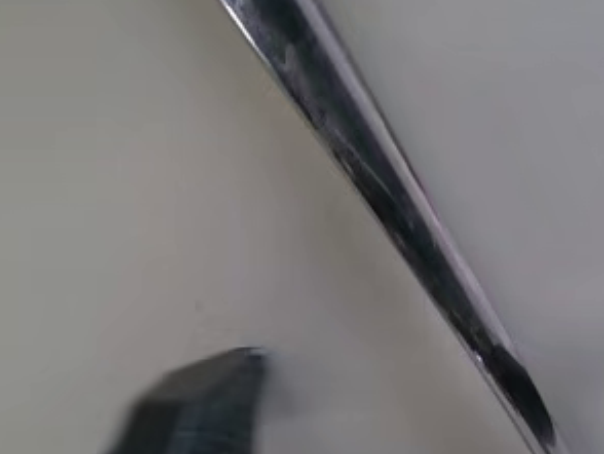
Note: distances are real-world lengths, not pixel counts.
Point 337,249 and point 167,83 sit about 29 mm from each other.
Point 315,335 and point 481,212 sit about 27 mm from each other.
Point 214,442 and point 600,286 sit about 57 mm from each other.
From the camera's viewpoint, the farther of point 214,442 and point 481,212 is point 481,212.
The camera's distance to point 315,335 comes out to 104 mm.
